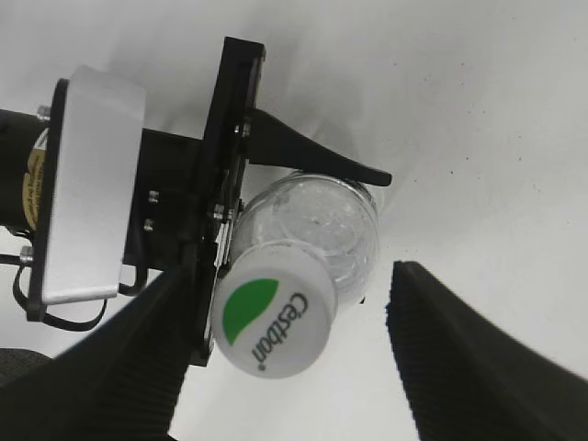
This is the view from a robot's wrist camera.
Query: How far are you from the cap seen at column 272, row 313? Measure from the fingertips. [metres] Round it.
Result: 0.01 metres
